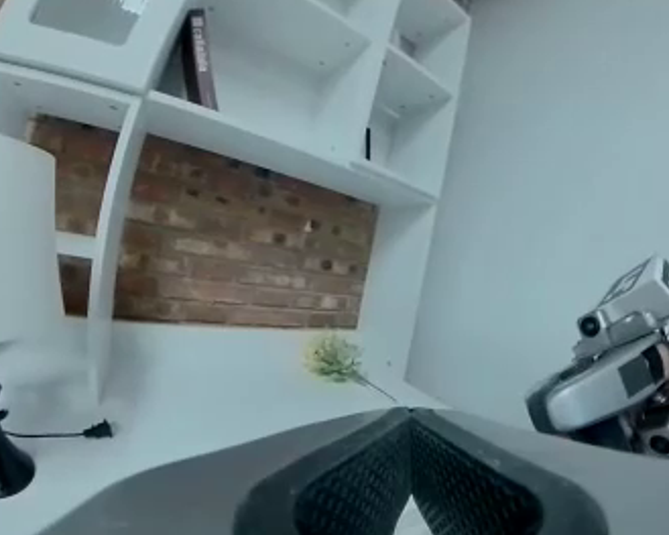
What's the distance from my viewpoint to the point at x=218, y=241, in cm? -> approx. 82.4 cm
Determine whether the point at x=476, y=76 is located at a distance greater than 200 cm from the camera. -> no
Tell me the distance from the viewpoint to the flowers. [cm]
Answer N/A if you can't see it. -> approx. 76.4 cm
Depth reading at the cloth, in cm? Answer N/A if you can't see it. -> N/A
